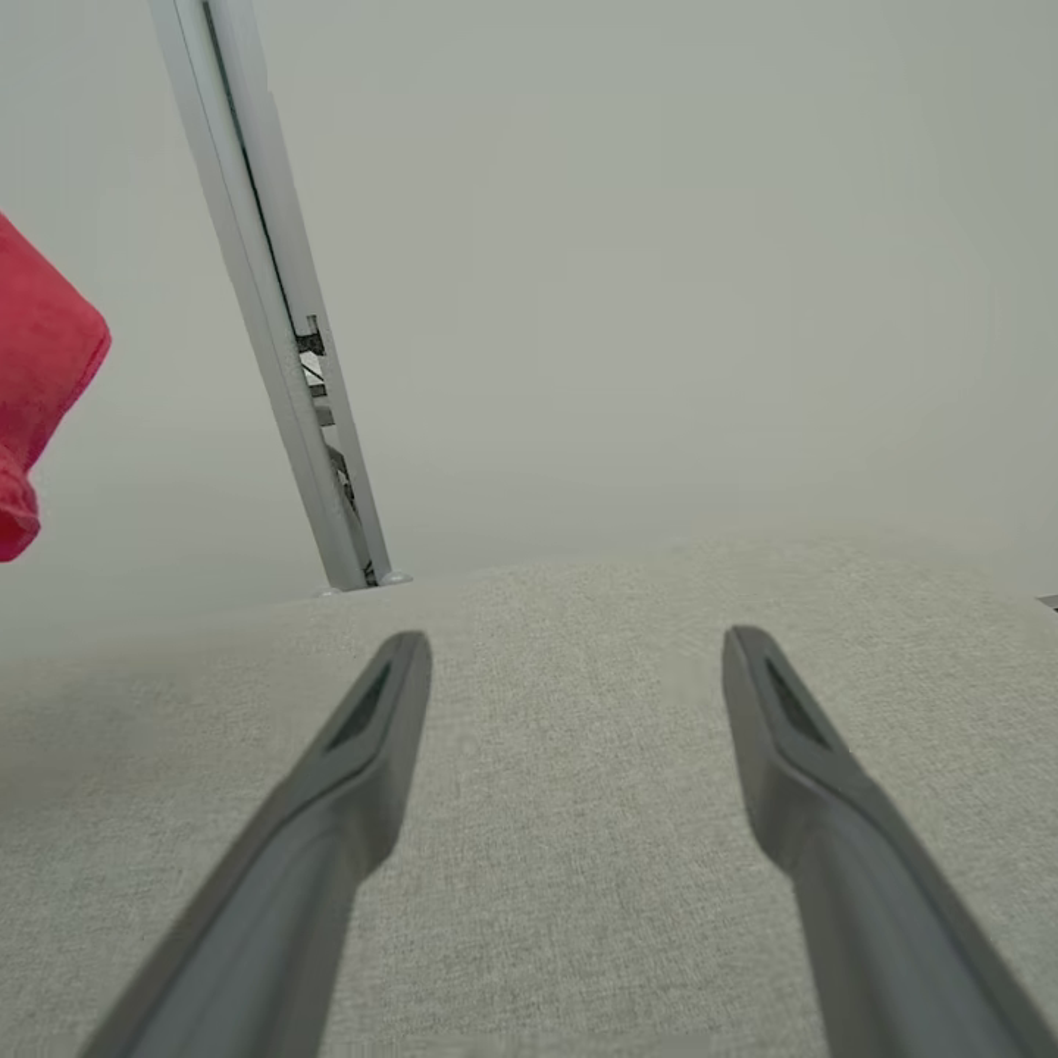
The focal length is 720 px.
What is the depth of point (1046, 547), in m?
0.84
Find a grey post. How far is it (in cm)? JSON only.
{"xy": [272, 293], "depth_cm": 63.0}
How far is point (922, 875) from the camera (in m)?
0.07
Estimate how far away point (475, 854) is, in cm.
24.7
